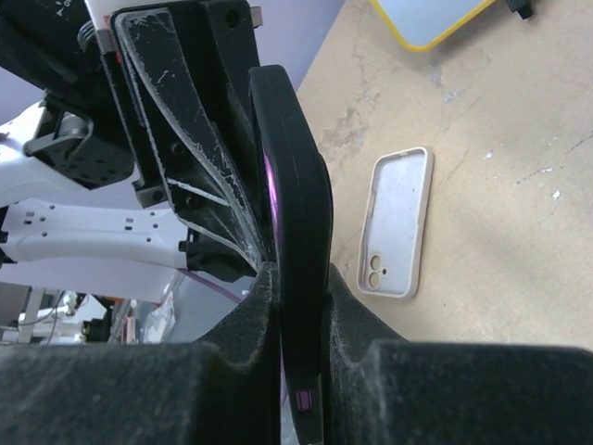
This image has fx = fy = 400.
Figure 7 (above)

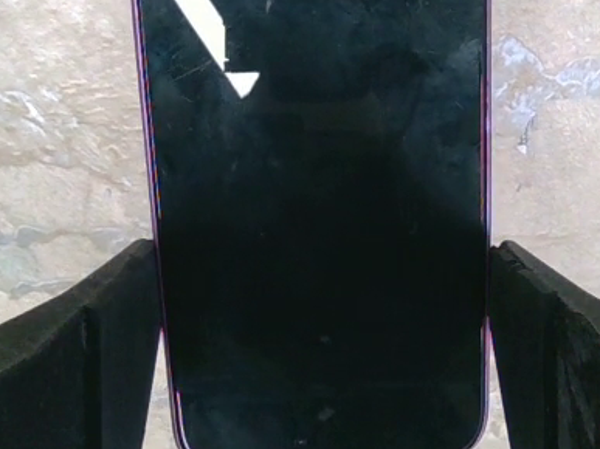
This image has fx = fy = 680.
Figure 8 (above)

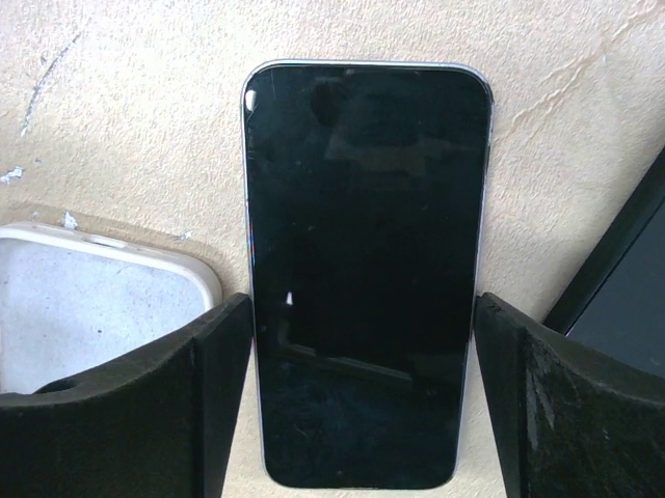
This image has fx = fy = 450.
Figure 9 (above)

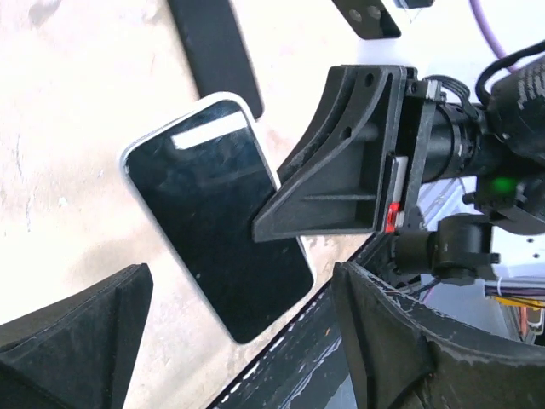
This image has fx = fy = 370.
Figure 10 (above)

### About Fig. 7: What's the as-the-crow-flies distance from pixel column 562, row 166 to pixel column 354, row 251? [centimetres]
approx. 22.9 centimetres

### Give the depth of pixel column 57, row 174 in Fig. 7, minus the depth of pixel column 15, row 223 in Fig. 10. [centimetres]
6.4 centimetres

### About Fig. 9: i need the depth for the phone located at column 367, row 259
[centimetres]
approx. 14.1 centimetres

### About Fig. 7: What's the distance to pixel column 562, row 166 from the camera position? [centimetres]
approx. 28.5 centimetres

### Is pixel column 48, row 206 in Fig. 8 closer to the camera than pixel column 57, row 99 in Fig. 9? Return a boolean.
false

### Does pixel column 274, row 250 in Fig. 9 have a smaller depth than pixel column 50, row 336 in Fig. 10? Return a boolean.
false

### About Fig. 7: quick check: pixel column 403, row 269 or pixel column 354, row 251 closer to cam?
pixel column 403, row 269

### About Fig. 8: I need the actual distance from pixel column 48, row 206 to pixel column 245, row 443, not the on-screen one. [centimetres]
approx. 9.3 centimetres

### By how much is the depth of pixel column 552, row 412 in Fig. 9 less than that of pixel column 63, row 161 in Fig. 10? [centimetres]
19.9 centimetres

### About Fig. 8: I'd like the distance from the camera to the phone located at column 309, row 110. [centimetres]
approx. 13.6 centimetres

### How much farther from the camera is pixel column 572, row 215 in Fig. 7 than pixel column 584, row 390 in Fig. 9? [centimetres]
20.1 centimetres

